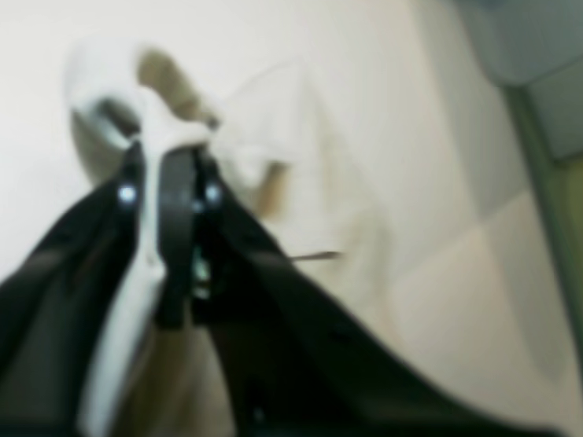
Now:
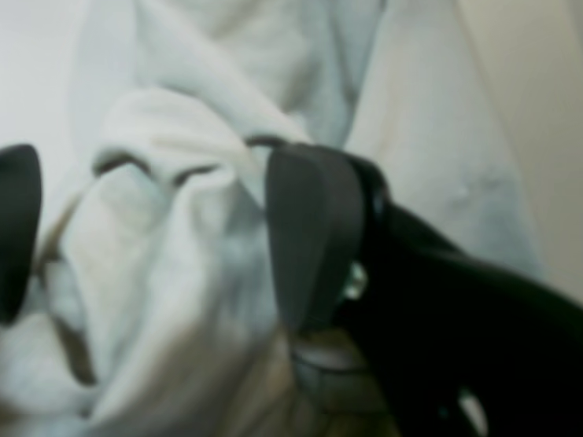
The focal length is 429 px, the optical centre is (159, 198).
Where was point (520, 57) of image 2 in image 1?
[484, 304]
